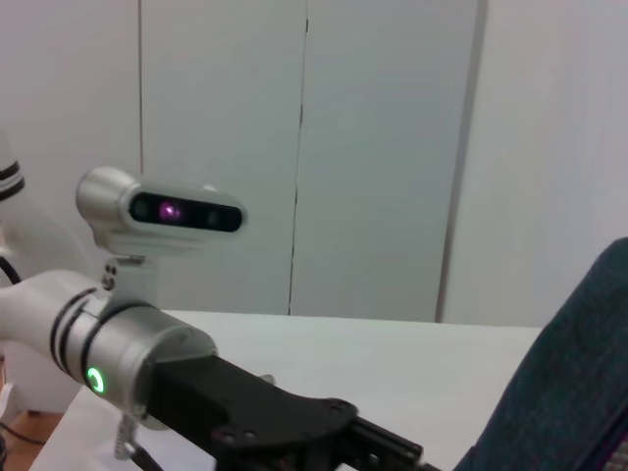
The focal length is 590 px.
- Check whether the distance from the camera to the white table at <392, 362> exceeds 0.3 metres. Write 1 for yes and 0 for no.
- 1
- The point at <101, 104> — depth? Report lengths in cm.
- That's 123.9 centimetres.
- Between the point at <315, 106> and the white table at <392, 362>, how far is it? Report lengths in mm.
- Best guess: 700 millimetres.
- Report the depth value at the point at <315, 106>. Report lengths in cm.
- Maybe 120.3 centimetres.
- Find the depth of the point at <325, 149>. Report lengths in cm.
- About 123.1 centimetres from the camera.
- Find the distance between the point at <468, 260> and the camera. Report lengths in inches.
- It's 45.5 inches away.
